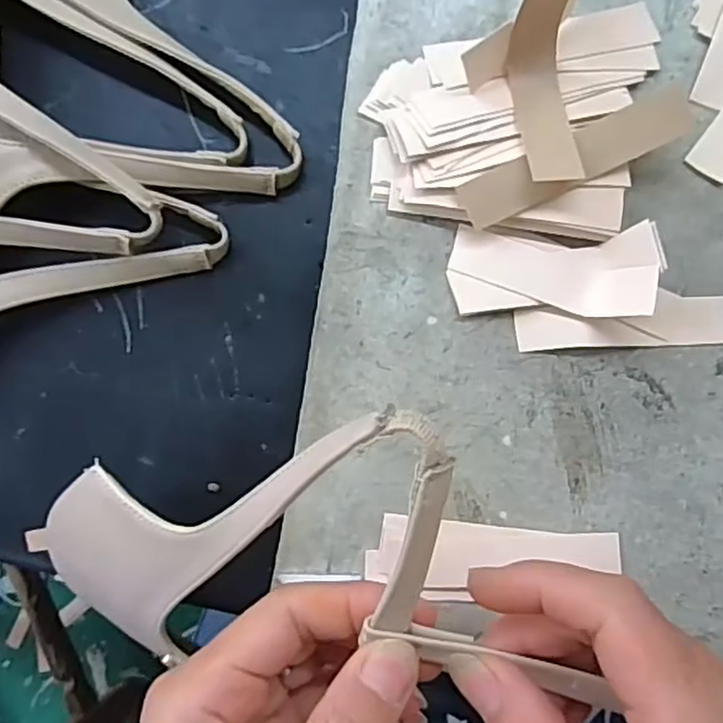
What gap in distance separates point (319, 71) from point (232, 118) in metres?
0.04

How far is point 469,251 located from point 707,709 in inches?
6.64

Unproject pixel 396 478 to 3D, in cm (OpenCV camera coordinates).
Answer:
(1.3, 4.3, 24.8)

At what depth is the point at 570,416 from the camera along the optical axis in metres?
0.25

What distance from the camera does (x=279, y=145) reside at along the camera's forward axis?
0.29 metres

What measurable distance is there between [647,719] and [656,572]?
0.11 meters

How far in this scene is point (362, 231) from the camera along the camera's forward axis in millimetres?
257

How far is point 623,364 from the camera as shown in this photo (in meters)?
0.25

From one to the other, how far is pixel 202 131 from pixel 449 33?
0.349 feet

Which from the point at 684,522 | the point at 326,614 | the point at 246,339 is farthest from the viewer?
the point at 246,339

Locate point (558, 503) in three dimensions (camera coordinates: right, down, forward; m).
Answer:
(0.074, 0.053, 0.246)

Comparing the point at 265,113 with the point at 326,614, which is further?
the point at 265,113

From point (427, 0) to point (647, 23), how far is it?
86 millimetres

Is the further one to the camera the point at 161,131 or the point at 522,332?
the point at 161,131

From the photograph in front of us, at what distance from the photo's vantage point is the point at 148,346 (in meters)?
0.28

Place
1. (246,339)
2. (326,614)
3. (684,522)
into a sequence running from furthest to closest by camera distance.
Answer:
(246,339)
(684,522)
(326,614)

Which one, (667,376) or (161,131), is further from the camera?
(161,131)

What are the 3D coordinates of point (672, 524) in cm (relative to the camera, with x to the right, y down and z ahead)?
(11.7, 6.2, 24.3)

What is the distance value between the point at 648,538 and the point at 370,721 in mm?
130

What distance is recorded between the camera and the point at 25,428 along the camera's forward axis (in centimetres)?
27.7

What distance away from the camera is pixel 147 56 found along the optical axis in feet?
0.92

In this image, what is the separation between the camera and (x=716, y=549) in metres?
0.24

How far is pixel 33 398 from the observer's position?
278mm
